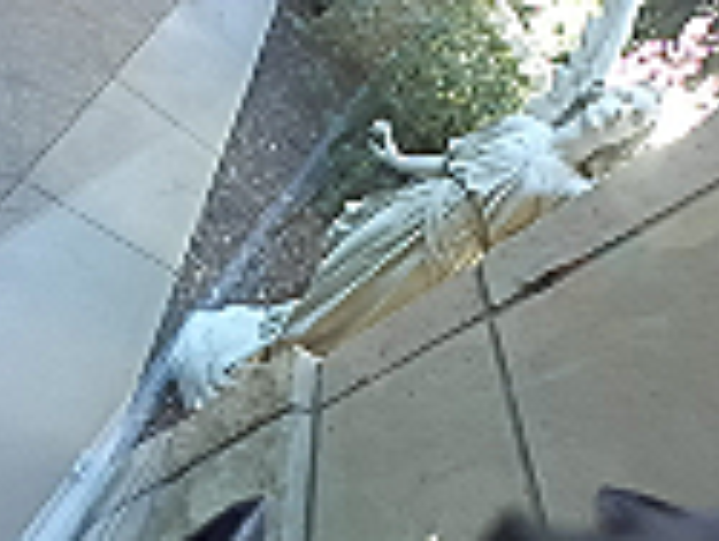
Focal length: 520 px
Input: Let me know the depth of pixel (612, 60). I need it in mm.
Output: It's 1025 mm away.
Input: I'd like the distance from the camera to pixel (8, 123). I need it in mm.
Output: It's 1554 mm away.
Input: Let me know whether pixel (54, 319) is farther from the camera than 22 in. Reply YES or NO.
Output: YES.
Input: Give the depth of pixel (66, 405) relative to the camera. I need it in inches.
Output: Approximately 48.8 in.
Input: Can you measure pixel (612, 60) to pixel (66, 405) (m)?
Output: About 1.424 m.
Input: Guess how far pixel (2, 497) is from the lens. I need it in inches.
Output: Roughly 41.6 in from the viewpoint.
